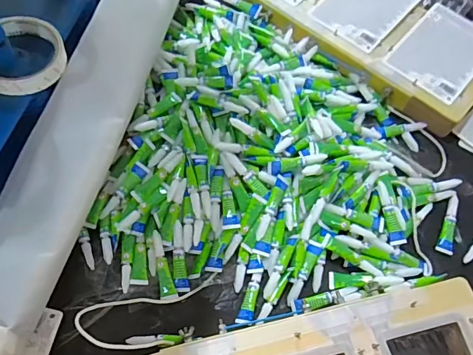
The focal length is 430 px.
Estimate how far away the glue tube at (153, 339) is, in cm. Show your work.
Opposite edges: (125, 340), (182, 339)
Physical size ≈ 6.3 cm
Apparent size = √((182 − 125)² + (340 − 339)²) = 57 px
Distance from the camera = focal length × physical size / apparent size = 430 × 6.3 / 57 = 47.5 cm
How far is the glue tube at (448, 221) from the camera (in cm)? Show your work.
Opposite edges: (456, 194), (440, 252)
Physical size ≈ 7.9 cm
Apparent size = √((456 − 440)² + (252 − 194)²) = 60 px
Distance from the camera = focal length × physical size / apparent size = 430 × 7.9 / 60 = 56.6 cm
